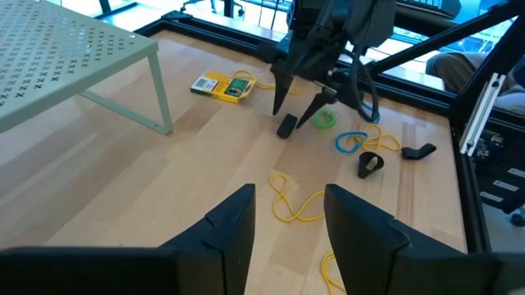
Question: To center the gripper on the small black clip located at [365, 170], go left or right? Answer in JSON.
Answer: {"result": "right"}

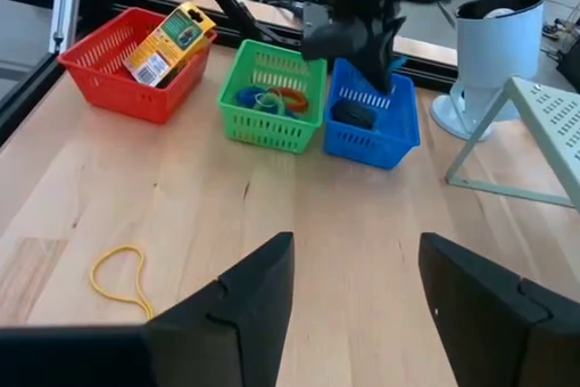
Question: To center the gripper on the yellow box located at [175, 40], go left or right? Answer in JSON.
Answer: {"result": "left"}

